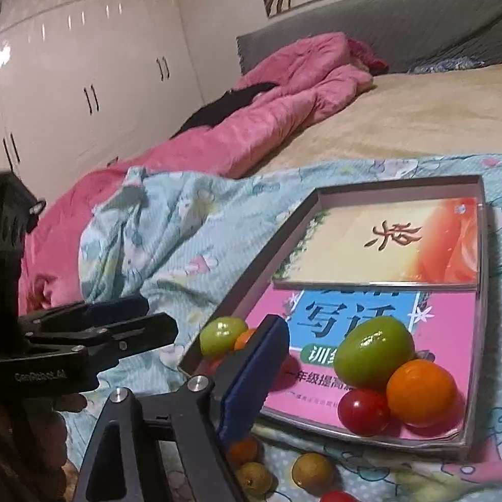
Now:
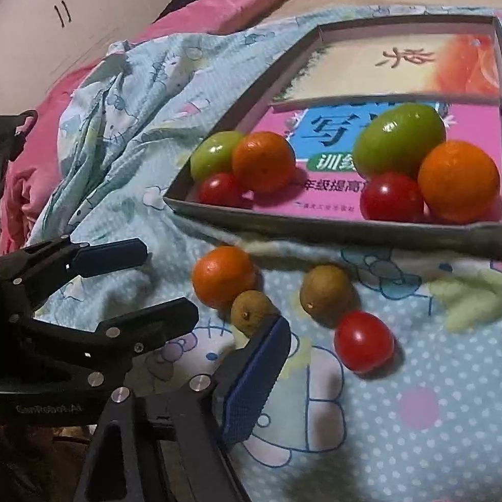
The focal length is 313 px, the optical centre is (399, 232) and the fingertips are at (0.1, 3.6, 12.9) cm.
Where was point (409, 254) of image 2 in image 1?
[379, 453]
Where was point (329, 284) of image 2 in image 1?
[314, 471]
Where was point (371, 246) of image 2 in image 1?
[348, 444]
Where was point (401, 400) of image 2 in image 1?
out of view
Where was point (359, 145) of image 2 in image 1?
[338, 357]
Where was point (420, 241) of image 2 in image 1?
[385, 447]
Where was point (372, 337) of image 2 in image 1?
out of view
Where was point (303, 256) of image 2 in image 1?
[294, 444]
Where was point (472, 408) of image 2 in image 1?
out of view
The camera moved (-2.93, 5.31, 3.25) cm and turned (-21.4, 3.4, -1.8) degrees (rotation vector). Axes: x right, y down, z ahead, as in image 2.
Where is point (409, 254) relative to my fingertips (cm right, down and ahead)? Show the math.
Match in image 1: (379, 453)
Lens distortion: too large to triangulate
Estimated depth ≈ 14.4 cm
Right of the camera = (x - centre x) × depth / focal length = (409 - 399) × 14.4 / 313 = 0.5 cm
Down from the camera = (y - centre y) × depth / focal length = (254 - 232) × 14.4 / 313 = 1.0 cm
From the fingertips = (right, down, depth) - fingertips = (0.5, 1.0, 14.4) - (0.1, 3.6, 12.9) = (0.4, -2.6, 1.5) cm
Would closing now pinch that exact spot? no
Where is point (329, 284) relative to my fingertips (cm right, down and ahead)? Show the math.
Match in image 1: (314, 471)
Lens distortion: too large to triangulate
Estimated depth ≈ 14.3 cm
Right of the camera = (x - centre x) × depth / focal length = (329 - 399) × 14.3 / 313 = -3.2 cm
Down from the camera = (y - centre y) × depth / focal length = (284 - 232) × 14.3 / 313 = 2.4 cm
From the fingertips = (right, down, depth) - fingertips = (-3.2, 2.4, 14.3) - (0.1, 3.6, 12.9) = (-3.3, -1.2, 1.4) cm
Would closing now pinch that exact spot? no
